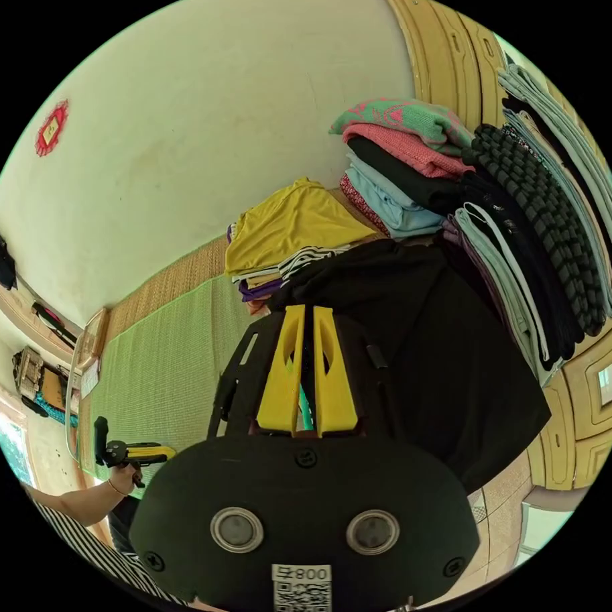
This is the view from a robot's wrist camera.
1. From the camera, how far is point x=239, y=177?
[1] 256 millimetres [2] 361 millimetres [3] 720 millimetres [4] 510 millimetres
3
2. What's the distance from my viewpoint to point x=208, y=356?
[1] 114 millimetres [2] 1158 millimetres [3] 534 millimetres [4] 246 millimetres
3
3. Depth of point x=220, y=155 from the viewer?
[1] 422 millimetres [2] 292 millimetres [3] 202 millimetres [4] 609 millimetres
4
4. how much deeper in the frame is point x=224, y=195 than point x=411, y=238
[1] 239 millimetres [2] 463 millimetres
1
5. Camera-to-point x=304, y=196 range?
[1] 615 millimetres [2] 432 millimetres
1
6. Quick one: depth of point x=199, y=435?
[1] 400 millimetres [2] 190 millimetres [3] 90 millimetres [4] 43 millimetres
1
